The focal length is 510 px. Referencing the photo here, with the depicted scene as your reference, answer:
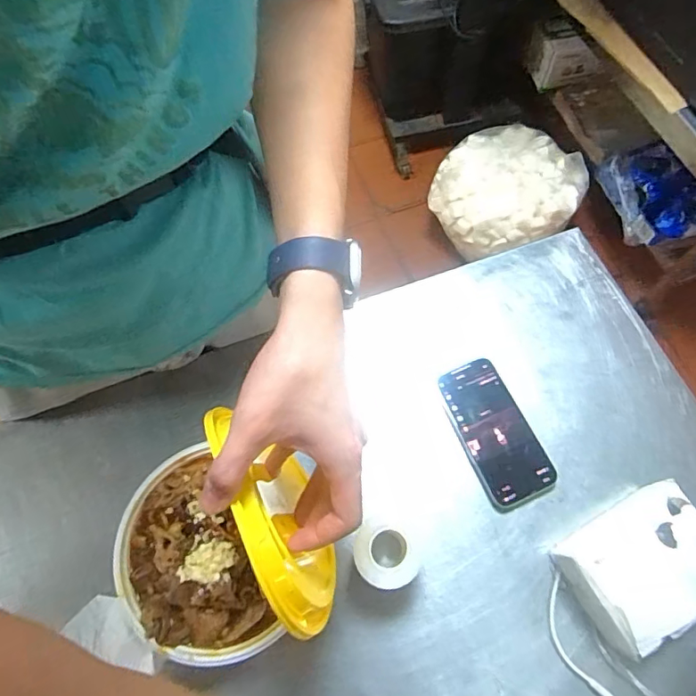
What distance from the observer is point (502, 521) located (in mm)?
498

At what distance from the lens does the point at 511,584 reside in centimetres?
47.8

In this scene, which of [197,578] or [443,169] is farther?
[443,169]

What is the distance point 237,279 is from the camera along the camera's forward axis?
467mm

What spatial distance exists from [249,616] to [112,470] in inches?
8.19

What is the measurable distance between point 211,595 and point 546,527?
0.307 metres

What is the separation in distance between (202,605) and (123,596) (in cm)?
6.8

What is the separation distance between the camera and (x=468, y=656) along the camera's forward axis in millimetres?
456

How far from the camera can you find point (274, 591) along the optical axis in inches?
11.59

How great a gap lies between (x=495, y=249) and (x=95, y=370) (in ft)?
3.831

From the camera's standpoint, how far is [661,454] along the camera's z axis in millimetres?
510

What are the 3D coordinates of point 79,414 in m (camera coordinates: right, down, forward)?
(-0.272, 0.066, 0.539)

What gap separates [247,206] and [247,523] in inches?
10.10

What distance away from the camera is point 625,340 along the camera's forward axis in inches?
22.17

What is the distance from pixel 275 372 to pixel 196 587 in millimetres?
239

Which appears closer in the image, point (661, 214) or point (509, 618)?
point (509, 618)

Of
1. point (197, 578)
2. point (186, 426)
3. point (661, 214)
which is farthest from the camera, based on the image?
point (661, 214)

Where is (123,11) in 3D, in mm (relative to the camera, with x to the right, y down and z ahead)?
(-104, -157, 235)

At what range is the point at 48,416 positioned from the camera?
1.739 ft

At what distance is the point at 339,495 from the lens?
12.14 inches

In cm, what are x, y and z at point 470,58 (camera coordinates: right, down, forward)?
(40.0, -94.7, 161.2)

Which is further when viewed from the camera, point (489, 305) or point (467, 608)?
point (489, 305)

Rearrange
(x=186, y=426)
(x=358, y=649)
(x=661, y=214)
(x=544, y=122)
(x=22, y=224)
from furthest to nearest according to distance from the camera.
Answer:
1. (x=544, y=122)
2. (x=661, y=214)
3. (x=186, y=426)
4. (x=358, y=649)
5. (x=22, y=224)
